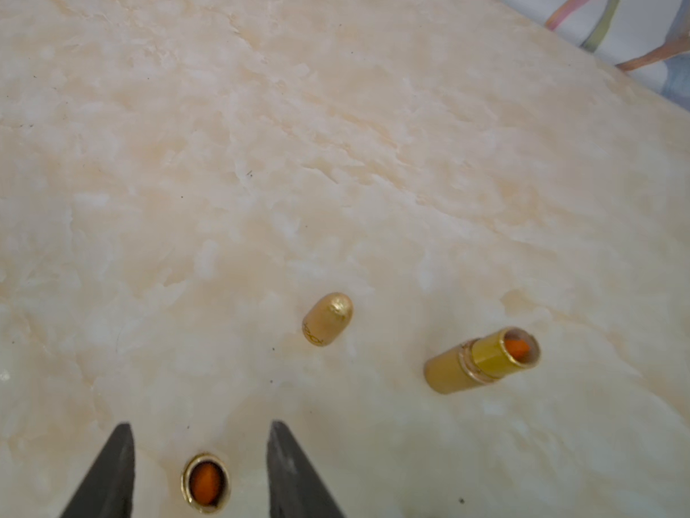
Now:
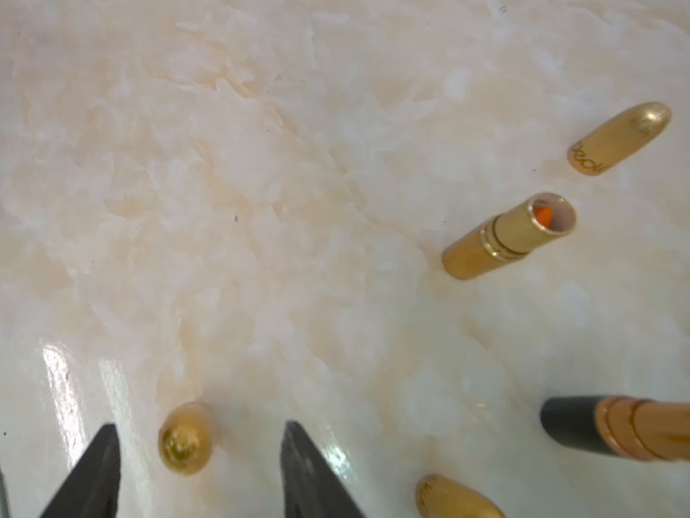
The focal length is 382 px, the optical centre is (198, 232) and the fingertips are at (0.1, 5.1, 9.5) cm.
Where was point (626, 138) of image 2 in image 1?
[329, 322]
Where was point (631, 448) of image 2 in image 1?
out of view
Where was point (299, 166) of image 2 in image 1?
[43, 384]
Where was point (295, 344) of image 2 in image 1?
out of view
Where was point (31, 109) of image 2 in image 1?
out of view
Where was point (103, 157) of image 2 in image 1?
out of view
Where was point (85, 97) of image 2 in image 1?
out of view
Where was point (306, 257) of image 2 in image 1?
[37, 510]
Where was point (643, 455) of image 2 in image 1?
out of view
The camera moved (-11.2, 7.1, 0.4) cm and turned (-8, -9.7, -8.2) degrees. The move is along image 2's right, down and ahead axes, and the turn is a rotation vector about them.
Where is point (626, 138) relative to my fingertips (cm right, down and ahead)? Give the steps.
Same point in image 1: (329, 322)
Lens distortion: small
Without the rotation = (329, 322) rotated by (8, 9.7, 8.2) degrees = (390, 295)
Parallax in x = 390 - 626 = -236 px
Pixels from centre = 390 - 198 = 192 px
Depth = (focal length * move right - pixels from centre * move ahead) / parallax = (382 * (-11.2) - 192 * 0.4) / (-236) = (-4278.4 - 76.8) / (-236) = -4355.2 / (-236) = 18.5 cm
Right of the camera ≈ 20.8 cm
Down from the camera ≈ -4.2 cm
Offset = (right, down, depth) - fingertips = (20.8, -4.2, 18.5) - (0.1, 5.1, 9.5) = (20.7, -9.3, 9.0) cm
Would closing now pinch that exact spot? no
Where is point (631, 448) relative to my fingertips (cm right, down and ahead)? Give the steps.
Same point in image 1: out of view, so can't triangulate
Estimated depth ≈ 13.2 cm
Right of the camera ≈ 15.0 cm
Down from the camera ≈ 7.0 cm
Offset = (right, down, depth) - fingertips = (15.0, 7.0, 13.2) - (0.1, 5.1, 9.5) = (14.9, 1.9, 3.7) cm
Would closing now pinch that exact spot? no
